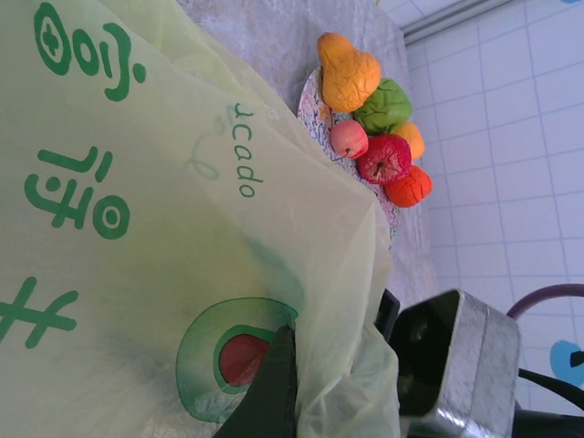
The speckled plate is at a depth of sixteen inches.
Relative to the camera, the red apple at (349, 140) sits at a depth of fifteen inches.
